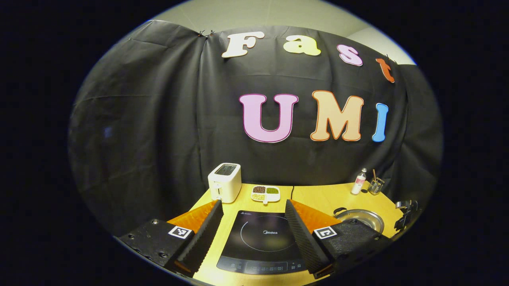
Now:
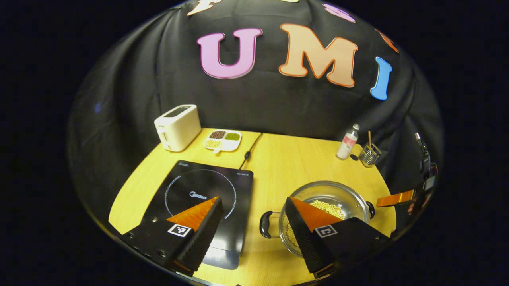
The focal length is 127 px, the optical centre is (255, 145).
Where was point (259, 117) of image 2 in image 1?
[292, 173]
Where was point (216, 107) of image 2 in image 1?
[256, 165]
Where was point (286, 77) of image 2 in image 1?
[314, 142]
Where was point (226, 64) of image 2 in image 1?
[267, 129]
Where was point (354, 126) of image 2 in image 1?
[363, 170]
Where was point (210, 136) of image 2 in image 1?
[253, 190]
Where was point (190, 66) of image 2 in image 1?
[231, 124]
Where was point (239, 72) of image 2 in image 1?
[278, 138]
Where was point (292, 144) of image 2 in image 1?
[319, 191]
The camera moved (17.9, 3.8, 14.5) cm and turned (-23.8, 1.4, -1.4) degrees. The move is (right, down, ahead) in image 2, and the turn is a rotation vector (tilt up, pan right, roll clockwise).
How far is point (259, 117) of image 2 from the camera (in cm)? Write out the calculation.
Match in image 1: (292, 173)
Lens distortion: too large to triangulate
Depth ~ 58.1 cm
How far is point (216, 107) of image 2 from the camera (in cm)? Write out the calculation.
Match in image 1: (256, 165)
Lens distortion: too large to triangulate
Depth ~ 57.4 cm
